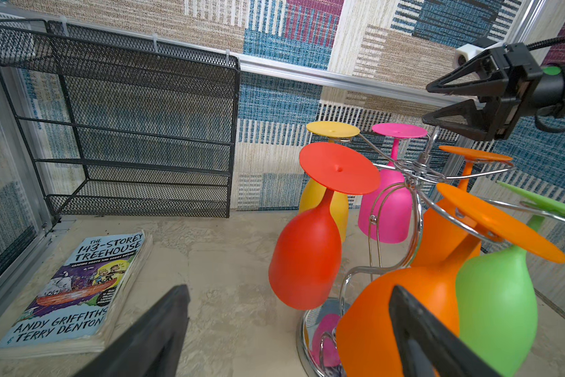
Input: Vertically, in the tool's frame, how far is it from the tool tip's line to the book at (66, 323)? No need to be exact. Don't use digits.
Output: Down twenty-four centimetres
Input: would 20 centimetres of forward travel leave the gripper short of the book
Output: No
Input: Estimate how far the book sits to the left or right of the gripper tips. No need to be exact. Don't use digits.
Output: Left thirty-one centimetres
